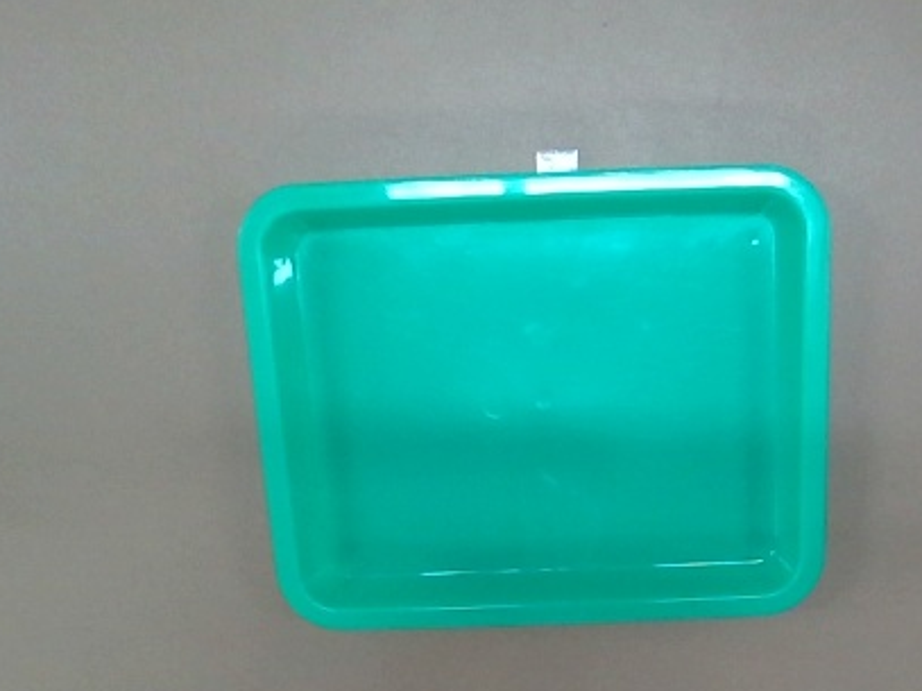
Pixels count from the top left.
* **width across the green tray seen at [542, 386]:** 332 mm
